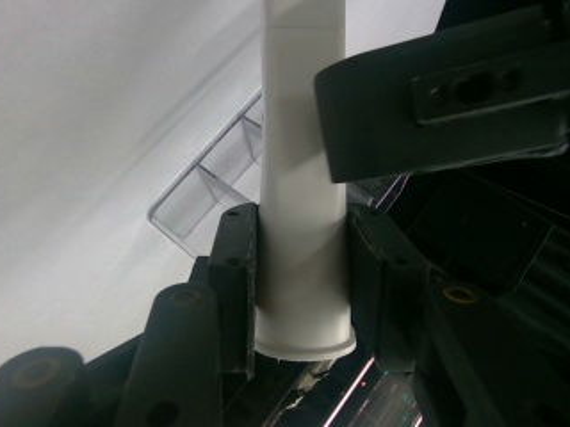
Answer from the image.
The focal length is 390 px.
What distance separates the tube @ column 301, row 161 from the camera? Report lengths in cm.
9
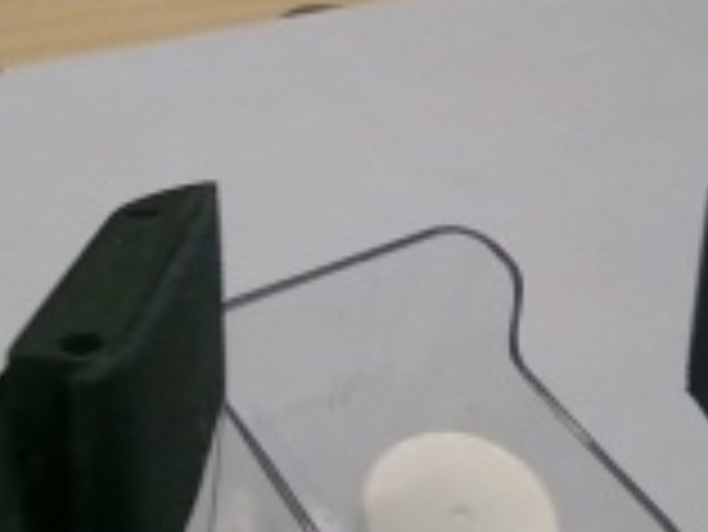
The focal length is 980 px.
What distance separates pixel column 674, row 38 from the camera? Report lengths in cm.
43
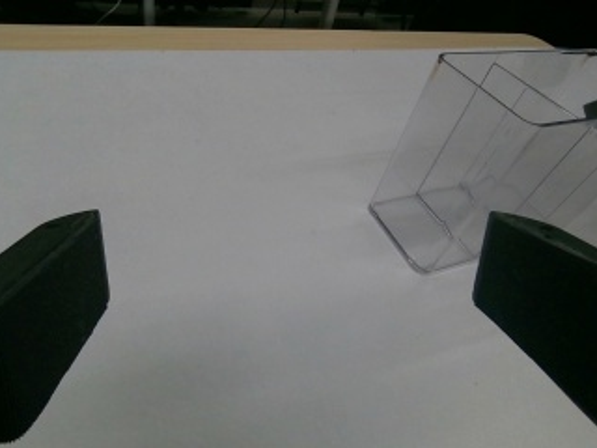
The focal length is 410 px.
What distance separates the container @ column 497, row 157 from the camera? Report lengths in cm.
18
